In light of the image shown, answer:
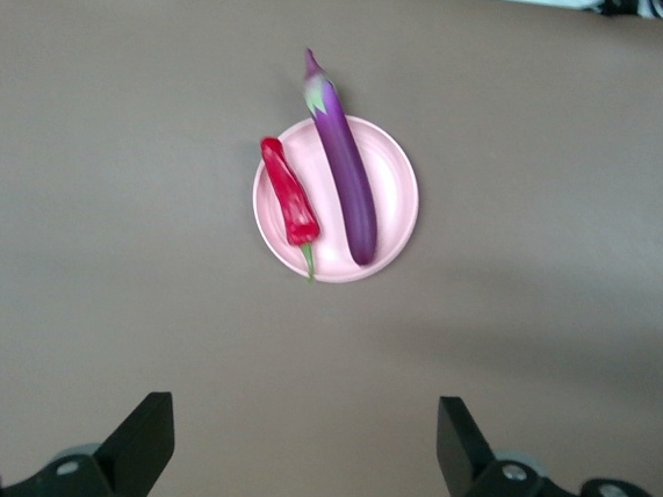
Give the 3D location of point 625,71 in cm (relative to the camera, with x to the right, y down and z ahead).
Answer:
(35.1, -21.2, 53.2)

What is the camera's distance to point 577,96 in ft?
1.765

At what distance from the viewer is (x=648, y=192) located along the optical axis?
534 mm

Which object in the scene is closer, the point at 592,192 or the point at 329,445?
the point at 592,192

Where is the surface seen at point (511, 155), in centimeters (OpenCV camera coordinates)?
(22.0, -11.4, 54.8)

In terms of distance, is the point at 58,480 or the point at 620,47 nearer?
the point at 58,480

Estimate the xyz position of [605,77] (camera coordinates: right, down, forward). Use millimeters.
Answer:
(329, -205, 534)

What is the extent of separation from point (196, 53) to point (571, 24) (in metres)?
0.467

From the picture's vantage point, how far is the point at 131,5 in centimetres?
59.1

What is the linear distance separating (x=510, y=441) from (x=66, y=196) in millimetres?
664

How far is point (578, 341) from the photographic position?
547mm

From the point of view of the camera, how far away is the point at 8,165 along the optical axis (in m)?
0.615

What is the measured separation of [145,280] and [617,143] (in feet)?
2.031

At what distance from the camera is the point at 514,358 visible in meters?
0.555

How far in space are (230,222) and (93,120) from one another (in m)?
0.233

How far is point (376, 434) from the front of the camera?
57.6 centimetres

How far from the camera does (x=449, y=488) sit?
0.437 ft

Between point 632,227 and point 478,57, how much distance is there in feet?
0.909

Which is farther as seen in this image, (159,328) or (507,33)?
(159,328)

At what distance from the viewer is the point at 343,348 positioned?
57.7 centimetres

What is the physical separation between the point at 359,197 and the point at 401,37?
21.3cm
